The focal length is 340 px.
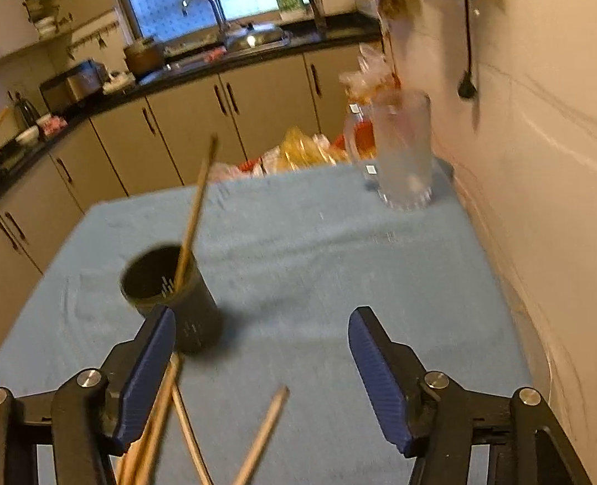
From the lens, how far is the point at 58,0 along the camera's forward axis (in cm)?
129.7

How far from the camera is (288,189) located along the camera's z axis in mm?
550

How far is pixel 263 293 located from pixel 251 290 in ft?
0.055

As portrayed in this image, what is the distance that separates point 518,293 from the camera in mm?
497

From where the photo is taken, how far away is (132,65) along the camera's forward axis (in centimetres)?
150.2

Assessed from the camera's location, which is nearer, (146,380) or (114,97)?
(146,380)

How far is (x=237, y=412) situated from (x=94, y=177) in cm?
154.9

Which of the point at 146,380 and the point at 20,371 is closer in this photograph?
the point at 146,380

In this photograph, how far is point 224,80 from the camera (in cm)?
130.0

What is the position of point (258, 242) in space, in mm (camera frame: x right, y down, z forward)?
(-55, 0, 467)

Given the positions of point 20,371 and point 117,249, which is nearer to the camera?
point 20,371

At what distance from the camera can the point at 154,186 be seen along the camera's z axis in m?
1.676

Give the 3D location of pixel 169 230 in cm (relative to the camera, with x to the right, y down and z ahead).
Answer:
(-21.1, -1.8, 52.8)

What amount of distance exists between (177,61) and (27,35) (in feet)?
2.972

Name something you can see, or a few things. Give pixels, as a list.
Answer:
- holder (172,293)

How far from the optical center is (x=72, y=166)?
1.268 meters

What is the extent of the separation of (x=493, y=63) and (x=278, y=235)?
450 millimetres

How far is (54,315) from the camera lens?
41.6 cm
